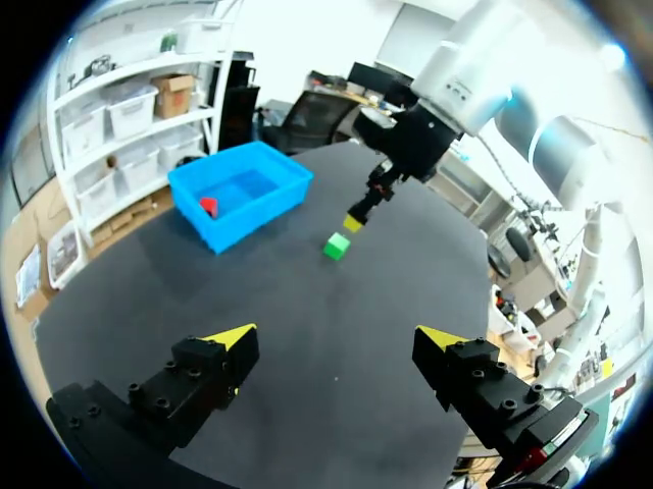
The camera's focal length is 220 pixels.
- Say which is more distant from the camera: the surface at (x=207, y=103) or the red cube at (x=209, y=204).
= surface at (x=207, y=103)
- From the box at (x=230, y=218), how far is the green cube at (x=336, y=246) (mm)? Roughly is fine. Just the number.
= 174
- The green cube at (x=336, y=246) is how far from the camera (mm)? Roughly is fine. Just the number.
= 356
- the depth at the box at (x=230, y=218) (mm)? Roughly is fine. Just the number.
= 264
